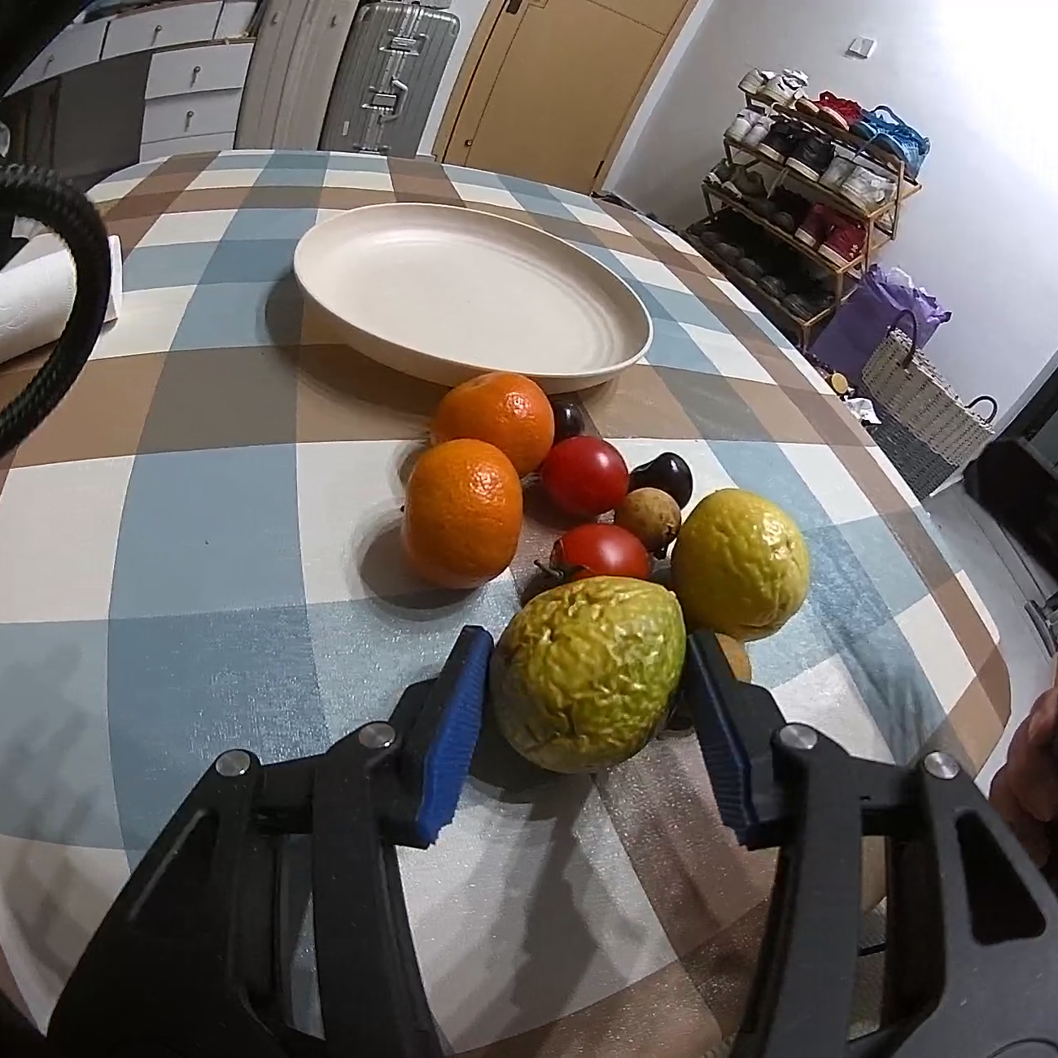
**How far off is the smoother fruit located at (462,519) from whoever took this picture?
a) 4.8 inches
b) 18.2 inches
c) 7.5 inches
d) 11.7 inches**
a

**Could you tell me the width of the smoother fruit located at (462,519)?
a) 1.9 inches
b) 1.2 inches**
b

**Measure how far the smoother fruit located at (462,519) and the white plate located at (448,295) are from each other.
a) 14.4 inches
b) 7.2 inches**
b

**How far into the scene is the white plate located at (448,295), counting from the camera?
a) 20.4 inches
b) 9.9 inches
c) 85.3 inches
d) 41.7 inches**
b

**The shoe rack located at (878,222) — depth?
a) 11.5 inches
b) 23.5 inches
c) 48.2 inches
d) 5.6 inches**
c

